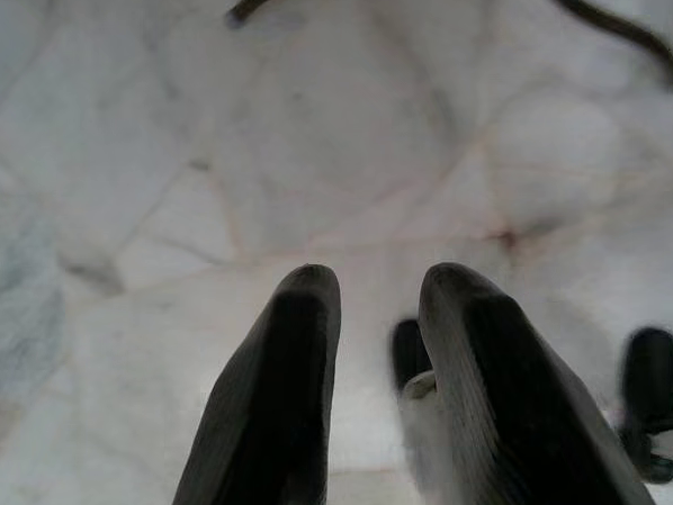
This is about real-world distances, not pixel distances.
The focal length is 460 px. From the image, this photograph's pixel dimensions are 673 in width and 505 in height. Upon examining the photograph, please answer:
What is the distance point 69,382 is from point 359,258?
1.624ft

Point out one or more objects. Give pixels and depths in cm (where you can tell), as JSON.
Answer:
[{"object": "black counter leg", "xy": [615, 29]}, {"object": "pale floor", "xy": [209, 146], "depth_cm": 72.6}]

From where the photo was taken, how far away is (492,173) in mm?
633

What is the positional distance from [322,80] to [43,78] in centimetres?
51.5

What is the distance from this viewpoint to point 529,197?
0.626 m

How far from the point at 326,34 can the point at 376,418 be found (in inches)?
24.06

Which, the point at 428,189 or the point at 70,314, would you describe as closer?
the point at 428,189

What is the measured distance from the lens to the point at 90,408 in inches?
28.15

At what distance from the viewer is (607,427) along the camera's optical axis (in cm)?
6.1

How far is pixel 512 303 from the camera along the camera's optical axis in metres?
0.072

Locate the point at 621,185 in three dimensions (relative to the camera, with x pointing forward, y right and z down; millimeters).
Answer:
(610, 390, -93)

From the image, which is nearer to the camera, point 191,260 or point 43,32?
point 191,260

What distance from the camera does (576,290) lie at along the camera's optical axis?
615mm

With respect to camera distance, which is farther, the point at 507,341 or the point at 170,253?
the point at 170,253

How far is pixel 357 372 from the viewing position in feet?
2.123

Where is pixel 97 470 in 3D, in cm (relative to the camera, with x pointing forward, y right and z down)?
(71.5, -37.0, 33.8)

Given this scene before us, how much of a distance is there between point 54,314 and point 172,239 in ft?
0.758

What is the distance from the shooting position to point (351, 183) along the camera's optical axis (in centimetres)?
66.2
